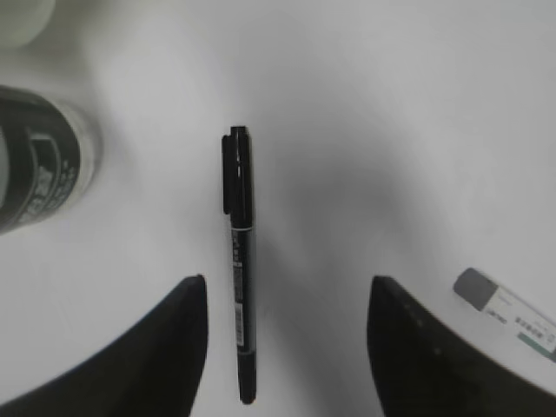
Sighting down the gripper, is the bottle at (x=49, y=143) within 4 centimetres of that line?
no
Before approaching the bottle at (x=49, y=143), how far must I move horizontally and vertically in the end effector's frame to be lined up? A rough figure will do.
9 centimetres to the left, then 4 centimetres up
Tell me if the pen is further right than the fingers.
no
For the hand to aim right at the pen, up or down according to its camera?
up
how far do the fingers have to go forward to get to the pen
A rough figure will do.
9 centimetres
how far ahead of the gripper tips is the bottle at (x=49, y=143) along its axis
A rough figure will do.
5 centimetres
